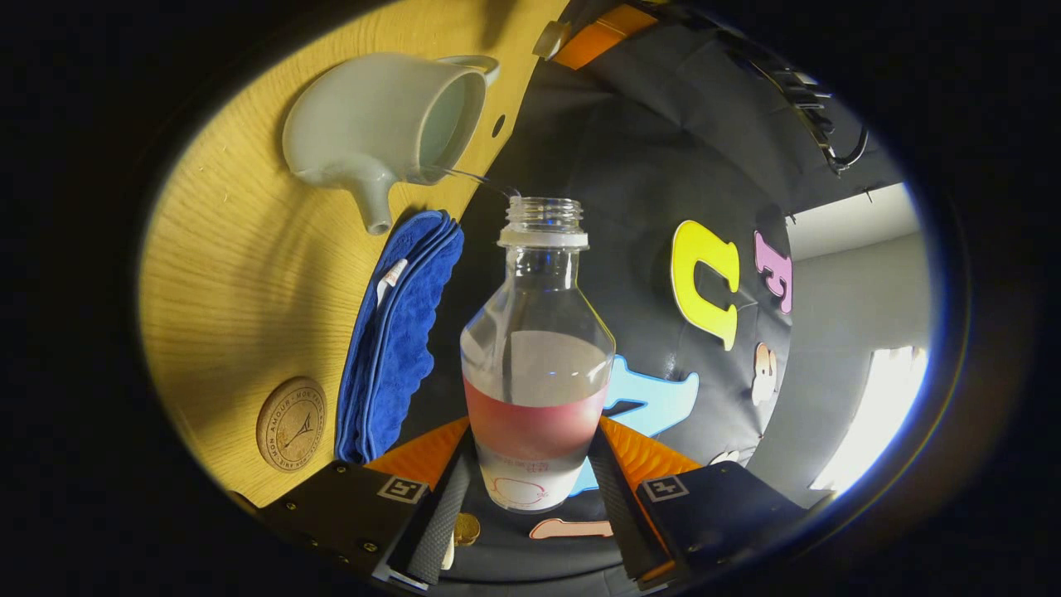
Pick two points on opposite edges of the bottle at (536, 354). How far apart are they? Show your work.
Real size ~ 5.3 cm
Opposite edges: (461, 354), (613, 354)
Size in pixels = 613 - 461 = 152 px
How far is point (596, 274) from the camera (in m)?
0.47
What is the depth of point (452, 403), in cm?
39.6
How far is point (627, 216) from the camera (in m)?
0.50
